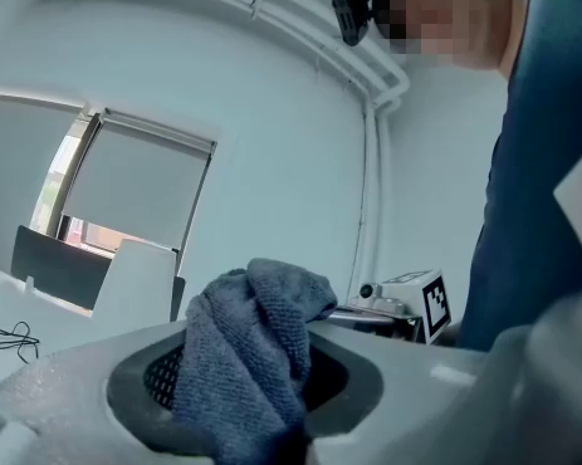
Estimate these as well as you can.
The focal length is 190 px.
I need to know: is point (230, 204) over 50 centimetres from the camera? Answer: yes
Of point (200, 147) and point (122, 254), which lies nearer to the camera? Answer: point (122, 254)
Is the camera more than 200 centimetres away from point (362, 214)? Answer: no
what is distance between point (122, 254) and point (362, 214)
I need it in centimeters. Digits only. Answer: 135.7
What's the range from the camera to point (223, 69) (centimeters)? Digits only. Answer: 89.6
Tell me whether point (74, 277) is closer to the camera than point (118, 84). Answer: yes
How far does point (74, 277) sit from point (118, 84) (centimeters)? Digits only. Answer: 102.0
